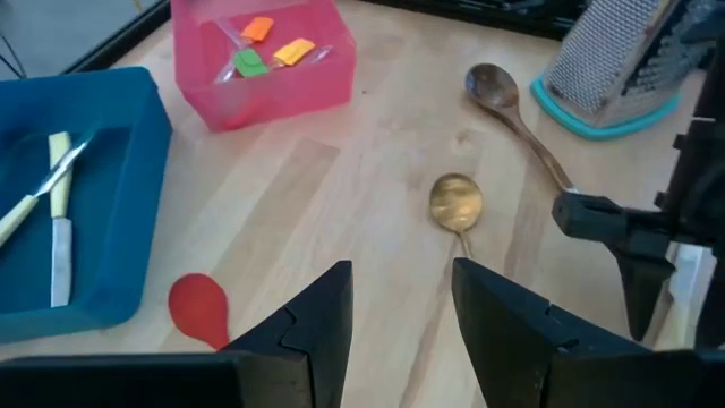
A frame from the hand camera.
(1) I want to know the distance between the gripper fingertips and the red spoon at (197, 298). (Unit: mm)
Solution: 245 millimeters.
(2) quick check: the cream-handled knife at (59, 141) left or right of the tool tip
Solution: Left.
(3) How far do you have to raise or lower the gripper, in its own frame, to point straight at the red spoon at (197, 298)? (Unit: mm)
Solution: 116 millimeters down.
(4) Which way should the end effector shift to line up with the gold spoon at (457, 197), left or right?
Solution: Right.
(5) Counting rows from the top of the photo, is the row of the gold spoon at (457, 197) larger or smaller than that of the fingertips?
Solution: Smaller.
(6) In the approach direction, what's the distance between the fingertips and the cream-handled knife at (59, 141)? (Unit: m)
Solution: 0.289 meters.
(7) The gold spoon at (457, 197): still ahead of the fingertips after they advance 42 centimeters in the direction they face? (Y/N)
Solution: N.
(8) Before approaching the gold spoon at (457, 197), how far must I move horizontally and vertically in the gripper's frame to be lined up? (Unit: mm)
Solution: 70 millimeters right / 47 millimeters down.
